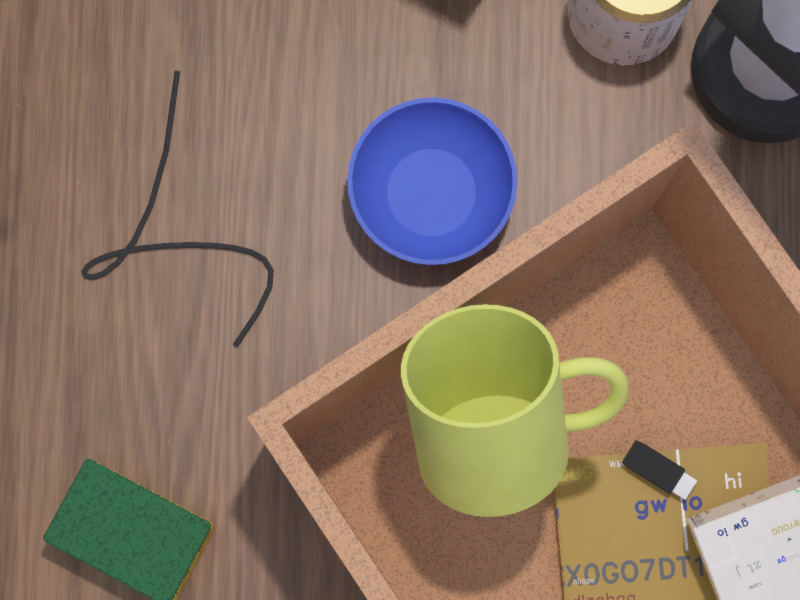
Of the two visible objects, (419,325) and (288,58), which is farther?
(288,58)

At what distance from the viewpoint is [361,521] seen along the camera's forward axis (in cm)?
129.2

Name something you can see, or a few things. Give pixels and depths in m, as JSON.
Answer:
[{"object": "plug", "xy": [658, 470], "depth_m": 1.271}, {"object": "bowl", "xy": [432, 181], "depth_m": 1.321}]

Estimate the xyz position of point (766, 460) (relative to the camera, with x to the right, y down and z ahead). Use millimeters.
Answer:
(228, 100, 1283)

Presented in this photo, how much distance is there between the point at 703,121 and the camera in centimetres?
133.0

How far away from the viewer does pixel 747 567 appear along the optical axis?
1.234 meters

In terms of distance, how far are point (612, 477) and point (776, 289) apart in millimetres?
189

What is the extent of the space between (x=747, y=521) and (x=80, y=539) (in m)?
0.405

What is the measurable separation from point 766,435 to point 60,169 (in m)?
0.482

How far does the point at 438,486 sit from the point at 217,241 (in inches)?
10.36

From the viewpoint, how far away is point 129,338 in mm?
1311

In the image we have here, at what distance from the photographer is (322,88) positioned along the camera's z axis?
133.3 centimetres

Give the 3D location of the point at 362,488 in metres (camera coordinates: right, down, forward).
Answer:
(-0.024, 0.119, 1.294)

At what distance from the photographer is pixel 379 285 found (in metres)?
1.315

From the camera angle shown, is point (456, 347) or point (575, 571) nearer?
point (456, 347)

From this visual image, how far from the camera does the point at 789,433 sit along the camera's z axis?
1299mm

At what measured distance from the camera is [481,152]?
131.2 centimetres
